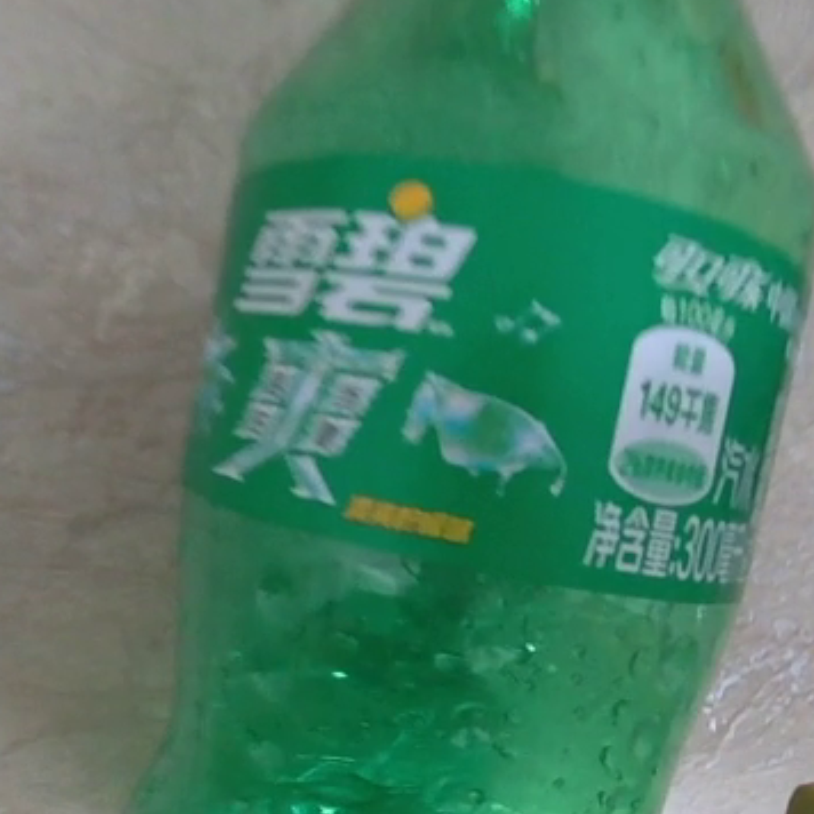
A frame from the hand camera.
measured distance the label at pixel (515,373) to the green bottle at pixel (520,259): 0.01 m
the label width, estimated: 0.03 m
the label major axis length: 0.05 m
